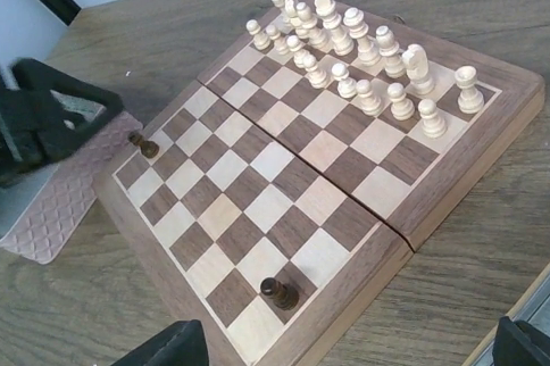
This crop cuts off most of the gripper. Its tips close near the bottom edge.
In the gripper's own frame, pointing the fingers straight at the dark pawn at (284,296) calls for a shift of 0.038 meters to the left and 0.101 meters down.
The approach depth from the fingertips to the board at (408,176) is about 0.197 meters.
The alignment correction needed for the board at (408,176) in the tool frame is 0.039 meters to the right and 0.045 meters down.
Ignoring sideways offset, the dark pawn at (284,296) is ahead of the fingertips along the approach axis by 0.143 meters.
